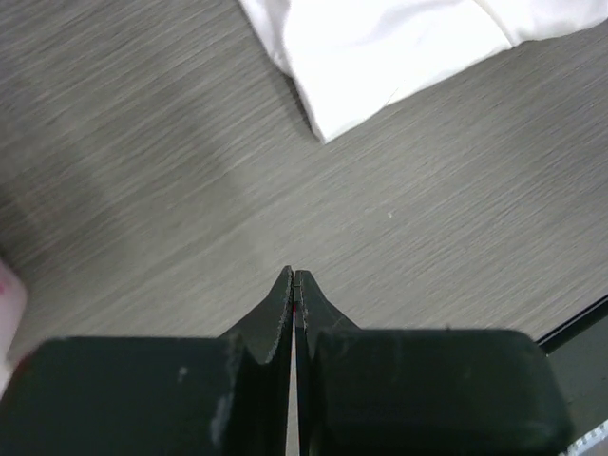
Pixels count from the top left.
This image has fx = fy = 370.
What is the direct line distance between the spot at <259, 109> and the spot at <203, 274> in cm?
11.4cm.

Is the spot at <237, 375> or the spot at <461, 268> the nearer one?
The spot at <237, 375>.

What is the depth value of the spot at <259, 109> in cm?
23.5cm.

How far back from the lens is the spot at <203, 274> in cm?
25.1cm.

